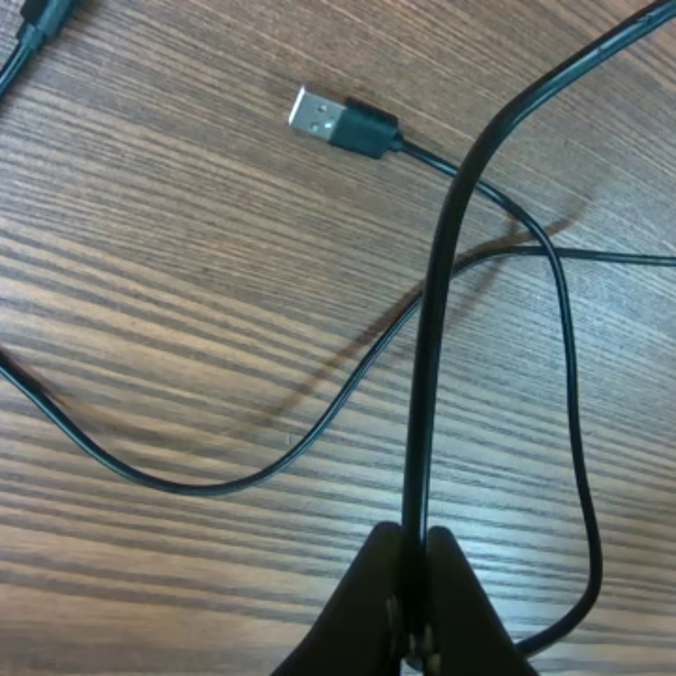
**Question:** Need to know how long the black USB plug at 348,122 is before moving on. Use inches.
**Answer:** Roughly 1.3 inches.

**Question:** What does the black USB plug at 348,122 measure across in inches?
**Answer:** Roughly 0.5 inches.

